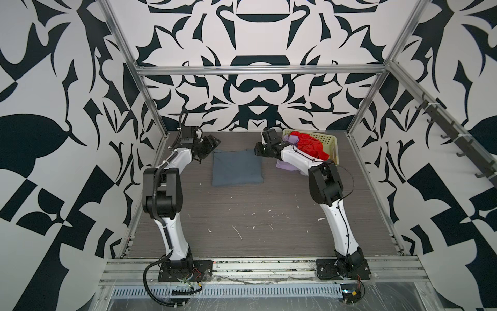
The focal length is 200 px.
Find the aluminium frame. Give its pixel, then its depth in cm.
(128, 270), 76.9 cm
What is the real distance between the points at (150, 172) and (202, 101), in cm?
66.9
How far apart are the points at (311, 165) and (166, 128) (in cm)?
98.4
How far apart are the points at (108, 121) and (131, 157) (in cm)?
22.2
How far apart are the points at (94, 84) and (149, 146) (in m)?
0.463
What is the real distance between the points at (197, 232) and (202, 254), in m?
0.092
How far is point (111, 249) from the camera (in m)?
0.804
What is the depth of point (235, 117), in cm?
119.3
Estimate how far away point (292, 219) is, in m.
0.886
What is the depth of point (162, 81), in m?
1.013
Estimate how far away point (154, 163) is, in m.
1.154
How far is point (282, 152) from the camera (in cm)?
77.5
